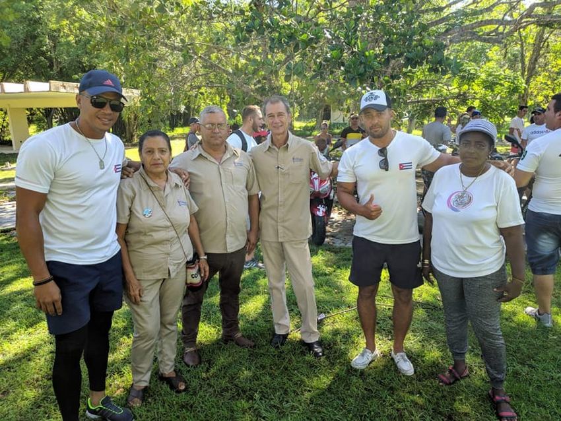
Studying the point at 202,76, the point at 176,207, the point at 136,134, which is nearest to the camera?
the point at 176,207

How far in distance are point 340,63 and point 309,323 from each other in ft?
10.3

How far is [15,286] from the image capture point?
464 cm

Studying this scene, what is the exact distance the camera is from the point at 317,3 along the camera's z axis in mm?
5676

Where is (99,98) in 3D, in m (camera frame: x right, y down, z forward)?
(-1.03, -0.63, 2.17)

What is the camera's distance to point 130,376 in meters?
3.02

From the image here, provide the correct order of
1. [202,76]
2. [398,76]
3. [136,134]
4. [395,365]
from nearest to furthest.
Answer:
[395,365] → [398,76] → [202,76] → [136,134]

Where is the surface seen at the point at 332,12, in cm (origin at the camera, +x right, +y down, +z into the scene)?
(76, -291, 562)

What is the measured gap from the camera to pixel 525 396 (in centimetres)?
271

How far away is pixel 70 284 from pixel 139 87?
220 inches

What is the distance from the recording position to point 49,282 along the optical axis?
201cm

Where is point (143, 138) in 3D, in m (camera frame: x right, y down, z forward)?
(-0.91, -0.47, 2.54)

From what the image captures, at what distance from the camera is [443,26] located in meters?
6.77

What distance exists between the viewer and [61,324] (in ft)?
6.94

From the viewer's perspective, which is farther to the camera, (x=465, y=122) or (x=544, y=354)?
(x=465, y=122)

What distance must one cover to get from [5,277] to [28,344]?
2000mm

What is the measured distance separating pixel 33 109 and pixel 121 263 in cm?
3238

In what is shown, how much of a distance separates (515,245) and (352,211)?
1.03 m

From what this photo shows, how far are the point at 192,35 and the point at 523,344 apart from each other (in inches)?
256

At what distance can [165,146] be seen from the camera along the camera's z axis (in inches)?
102

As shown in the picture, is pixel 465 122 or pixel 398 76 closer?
pixel 398 76

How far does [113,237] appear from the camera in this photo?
238 centimetres

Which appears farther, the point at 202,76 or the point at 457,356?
the point at 202,76
